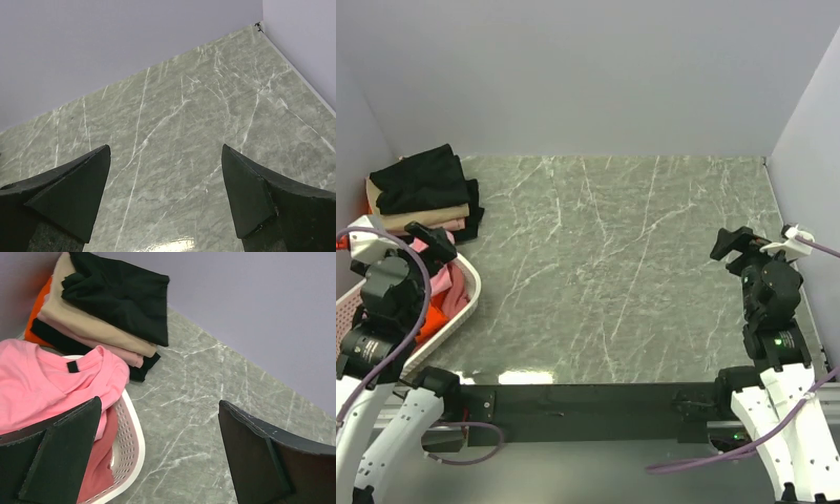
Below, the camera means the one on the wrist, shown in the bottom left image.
Distance, please: fingertips to the pink shirt at (36,382).
Answer:
That's about 218 mm.
